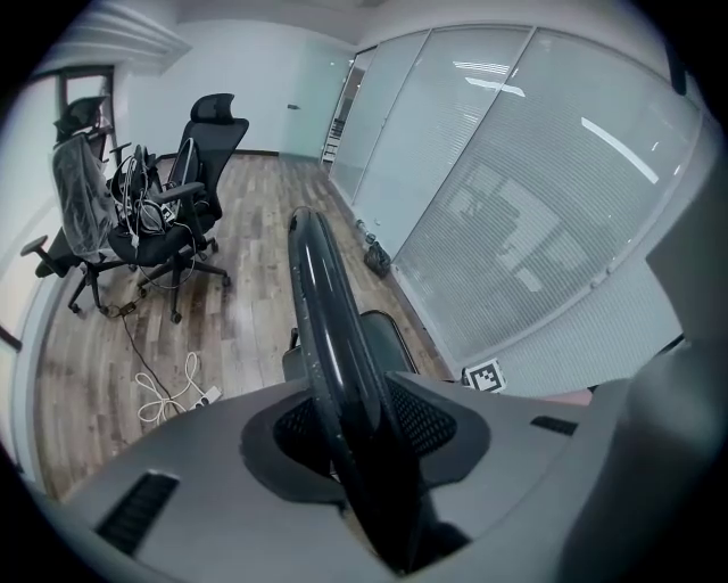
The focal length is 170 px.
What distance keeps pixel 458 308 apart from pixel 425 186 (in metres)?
1.00

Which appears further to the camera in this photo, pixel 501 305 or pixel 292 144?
pixel 292 144

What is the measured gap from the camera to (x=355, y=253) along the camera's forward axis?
5.549ft

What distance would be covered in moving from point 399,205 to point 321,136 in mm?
2904

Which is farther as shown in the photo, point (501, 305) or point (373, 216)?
point (373, 216)

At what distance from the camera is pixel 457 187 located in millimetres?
1015

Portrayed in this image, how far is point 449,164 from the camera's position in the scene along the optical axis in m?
1.01

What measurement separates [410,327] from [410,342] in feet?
0.45

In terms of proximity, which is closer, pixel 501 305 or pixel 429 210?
pixel 501 305

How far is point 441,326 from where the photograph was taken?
4.276ft

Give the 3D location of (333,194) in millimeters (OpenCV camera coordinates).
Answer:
(-471, -1503, 2411)

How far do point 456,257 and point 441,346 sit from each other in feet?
2.35

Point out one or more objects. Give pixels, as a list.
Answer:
- backrest [390,343]

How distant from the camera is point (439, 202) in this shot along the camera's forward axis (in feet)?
3.81

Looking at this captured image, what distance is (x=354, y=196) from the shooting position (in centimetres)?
215.4

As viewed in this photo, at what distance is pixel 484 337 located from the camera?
1013mm

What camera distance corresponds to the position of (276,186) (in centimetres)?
201.5

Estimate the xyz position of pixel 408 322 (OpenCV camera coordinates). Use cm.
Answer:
(36.8, 25.6, 139.3)
